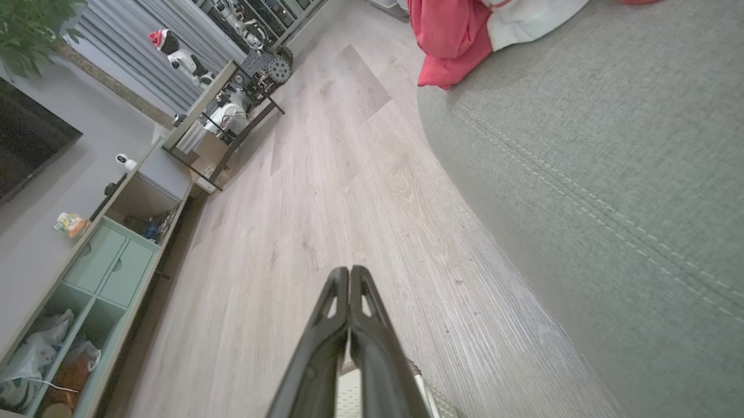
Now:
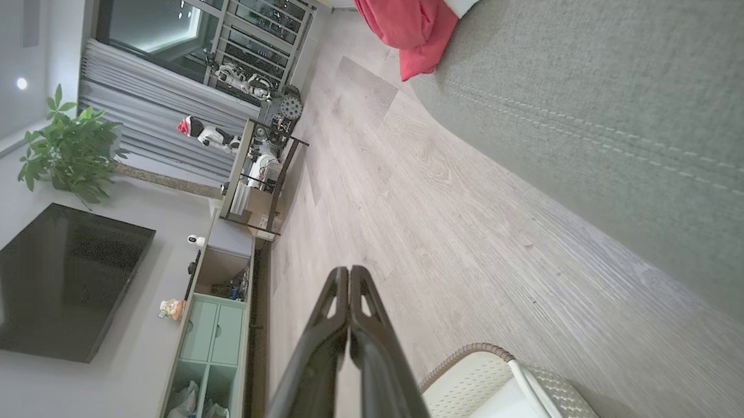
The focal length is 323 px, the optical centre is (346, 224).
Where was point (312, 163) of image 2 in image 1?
[282, 132]
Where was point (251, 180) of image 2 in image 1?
[210, 123]
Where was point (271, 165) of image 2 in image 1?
[237, 117]
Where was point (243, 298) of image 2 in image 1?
[158, 240]
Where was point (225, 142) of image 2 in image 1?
[196, 73]
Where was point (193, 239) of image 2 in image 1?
[122, 159]
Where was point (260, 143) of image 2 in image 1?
[233, 91]
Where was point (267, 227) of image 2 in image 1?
[211, 178]
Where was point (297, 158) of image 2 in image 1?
[268, 121]
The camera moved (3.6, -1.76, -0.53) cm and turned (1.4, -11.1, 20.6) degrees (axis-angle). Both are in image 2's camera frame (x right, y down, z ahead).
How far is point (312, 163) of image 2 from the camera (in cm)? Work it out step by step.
Match in image 1: (282, 132)
Lens distortion: small
Corrected for the turn = (282, 132) rotated by (-1.4, 11.1, -20.6) degrees = (319, 159)
Shift in x = 319 - 312 = 7 px, too small to triangulate
Estimated depth ≈ 222.9 cm
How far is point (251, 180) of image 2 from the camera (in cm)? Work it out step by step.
Match in image 1: (210, 123)
Lens distortion: small
Corrected for the turn = (210, 123) rotated by (-1.4, 11.1, -20.6) degrees = (255, 177)
Shift in x = 255 - 251 = 4 px, too small to triangulate
Estimated depth ≈ 286.6 cm
